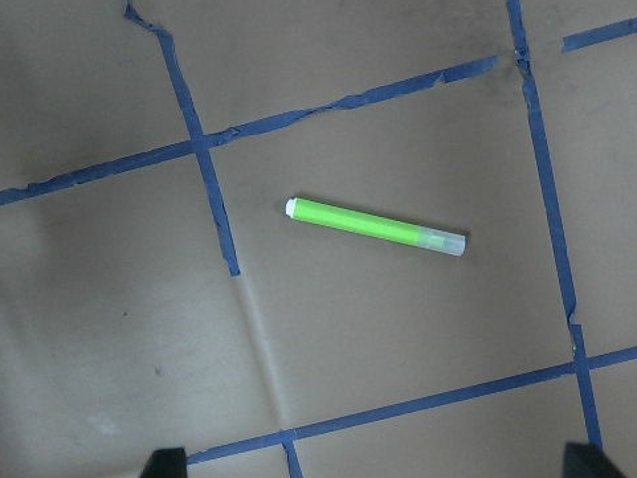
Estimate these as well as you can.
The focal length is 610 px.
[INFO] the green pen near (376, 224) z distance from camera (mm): 444
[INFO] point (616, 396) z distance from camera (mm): 477
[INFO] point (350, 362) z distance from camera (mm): 477
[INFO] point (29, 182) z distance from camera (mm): 456
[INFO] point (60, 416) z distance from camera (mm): 494
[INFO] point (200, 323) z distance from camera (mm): 475
